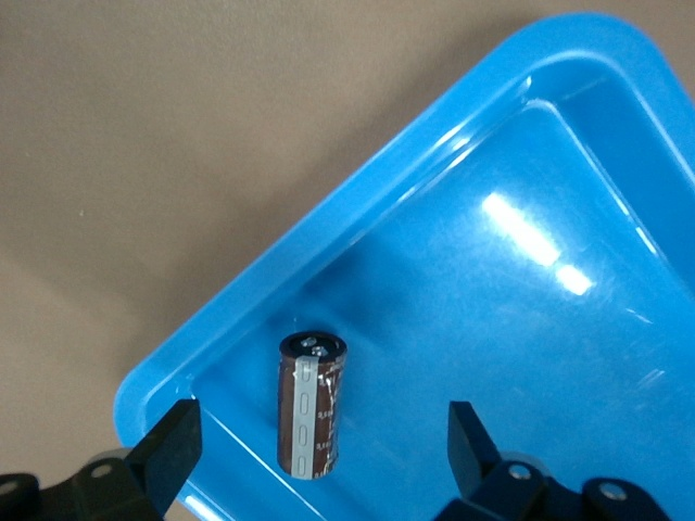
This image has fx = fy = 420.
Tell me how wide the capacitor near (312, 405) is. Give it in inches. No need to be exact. around 1in
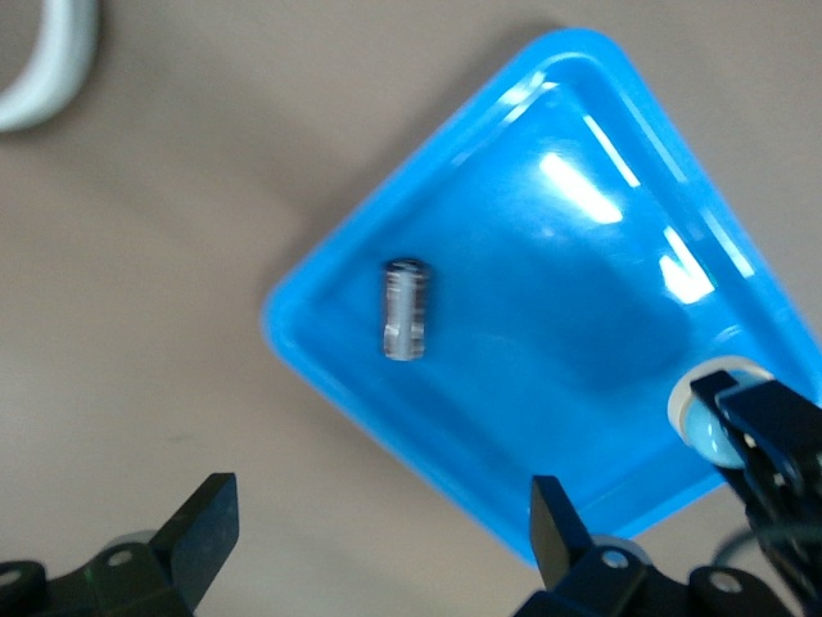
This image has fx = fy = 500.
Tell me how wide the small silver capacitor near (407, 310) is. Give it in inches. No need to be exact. around 1in
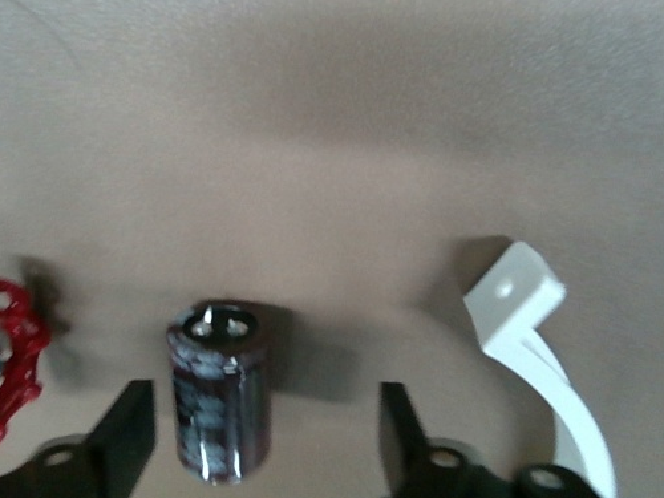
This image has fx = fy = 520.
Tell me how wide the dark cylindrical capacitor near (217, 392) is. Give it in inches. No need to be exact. around 1in
